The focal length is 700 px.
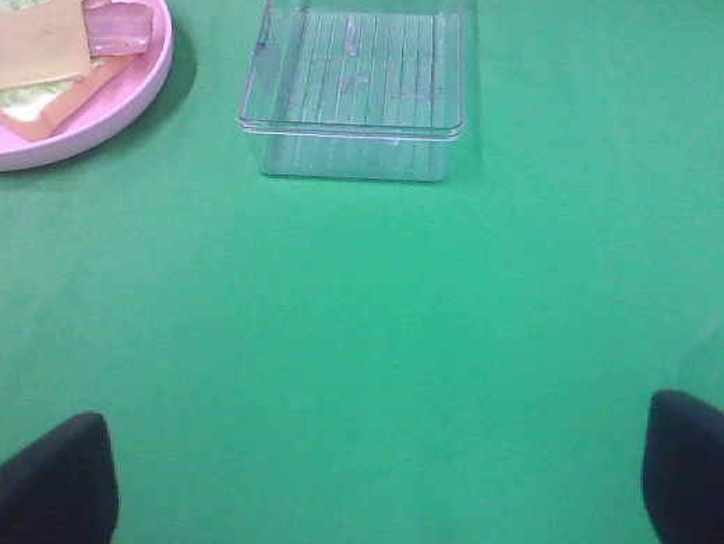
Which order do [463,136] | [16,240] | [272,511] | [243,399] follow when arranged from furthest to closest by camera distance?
[463,136], [16,240], [243,399], [272,511]

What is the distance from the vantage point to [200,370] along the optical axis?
366 millimetres

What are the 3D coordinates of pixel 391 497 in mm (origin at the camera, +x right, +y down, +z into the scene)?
(14, 105, 327)

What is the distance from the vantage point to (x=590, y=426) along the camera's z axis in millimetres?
344

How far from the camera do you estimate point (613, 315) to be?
0.379m

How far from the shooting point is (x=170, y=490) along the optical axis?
332 millimetres

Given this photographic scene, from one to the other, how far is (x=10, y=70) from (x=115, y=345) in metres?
0.209

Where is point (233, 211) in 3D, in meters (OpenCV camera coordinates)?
(-0.078, -0.037, 0.426)

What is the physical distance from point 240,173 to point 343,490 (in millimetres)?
212

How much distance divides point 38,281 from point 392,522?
239 mm

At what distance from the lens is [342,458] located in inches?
13.30

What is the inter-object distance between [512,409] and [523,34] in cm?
30.0

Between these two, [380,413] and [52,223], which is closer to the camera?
[380,413]

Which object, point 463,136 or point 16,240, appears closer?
point 16,240

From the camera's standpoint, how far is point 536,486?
12.93 inches

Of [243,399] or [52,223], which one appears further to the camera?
[52,223]

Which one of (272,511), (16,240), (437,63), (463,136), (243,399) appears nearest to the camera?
(272,511)

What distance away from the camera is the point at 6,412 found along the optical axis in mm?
355

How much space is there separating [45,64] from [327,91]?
18.3 centimetres

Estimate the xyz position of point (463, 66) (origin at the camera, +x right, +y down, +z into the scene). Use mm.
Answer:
(72, -146, 493)

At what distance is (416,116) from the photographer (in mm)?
466

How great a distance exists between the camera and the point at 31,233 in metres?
0.419

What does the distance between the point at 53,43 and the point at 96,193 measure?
115mm
